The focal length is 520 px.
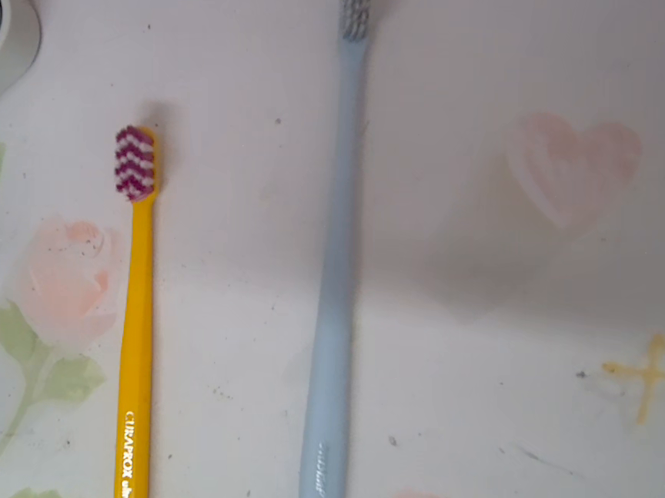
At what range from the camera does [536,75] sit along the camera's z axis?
189mm

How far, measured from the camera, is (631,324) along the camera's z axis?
0.190 m

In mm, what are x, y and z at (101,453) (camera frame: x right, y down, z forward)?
(-91, 75, 185)

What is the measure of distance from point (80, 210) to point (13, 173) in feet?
0.105

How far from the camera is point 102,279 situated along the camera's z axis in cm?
18.5

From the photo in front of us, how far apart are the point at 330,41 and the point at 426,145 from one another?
0.047 meters

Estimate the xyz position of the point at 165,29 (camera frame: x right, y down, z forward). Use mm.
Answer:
(-62, -75, 187)

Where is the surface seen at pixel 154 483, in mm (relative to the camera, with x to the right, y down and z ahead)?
(-69, 85, 185)

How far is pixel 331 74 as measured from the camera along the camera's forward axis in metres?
0.188

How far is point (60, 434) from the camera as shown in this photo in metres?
0.184

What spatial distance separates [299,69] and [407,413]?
4.66 inches

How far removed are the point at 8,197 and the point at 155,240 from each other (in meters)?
0.064

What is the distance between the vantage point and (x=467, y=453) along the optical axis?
0.188 metres

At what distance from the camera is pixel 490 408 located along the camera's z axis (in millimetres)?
188

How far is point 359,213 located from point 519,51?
0.224 ft

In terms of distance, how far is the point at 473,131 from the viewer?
18.9 cm

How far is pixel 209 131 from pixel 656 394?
0.168 metres

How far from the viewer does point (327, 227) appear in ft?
0.614
